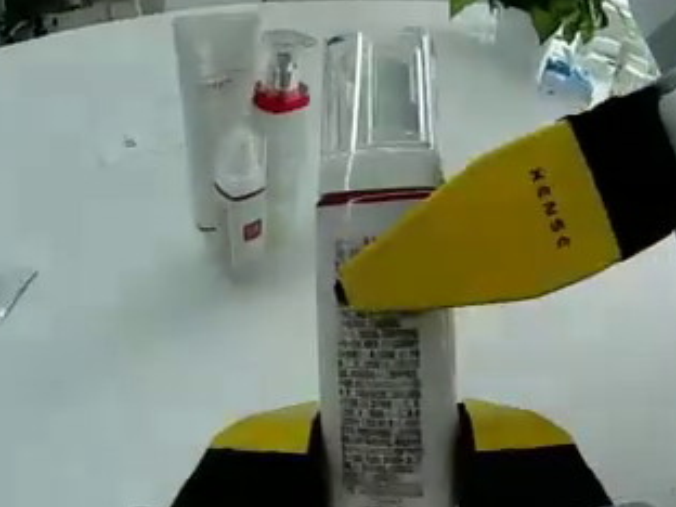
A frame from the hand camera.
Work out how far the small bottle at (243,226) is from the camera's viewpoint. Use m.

0.297 m

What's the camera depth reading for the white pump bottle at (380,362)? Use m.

0.091 m

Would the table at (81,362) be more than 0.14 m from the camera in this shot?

Yes

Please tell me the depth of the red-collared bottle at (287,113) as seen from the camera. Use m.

0.297 m

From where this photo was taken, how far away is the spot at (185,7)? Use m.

2.303 m

